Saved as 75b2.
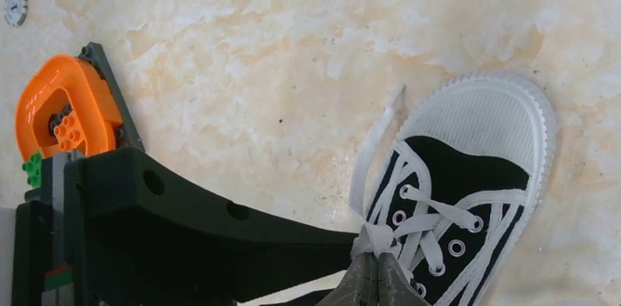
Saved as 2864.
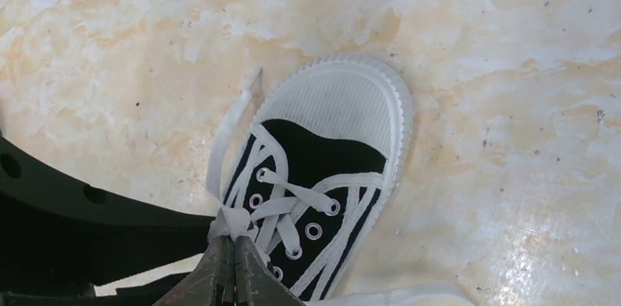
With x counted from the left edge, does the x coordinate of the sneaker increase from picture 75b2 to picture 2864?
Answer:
no
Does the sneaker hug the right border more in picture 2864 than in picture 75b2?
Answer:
no
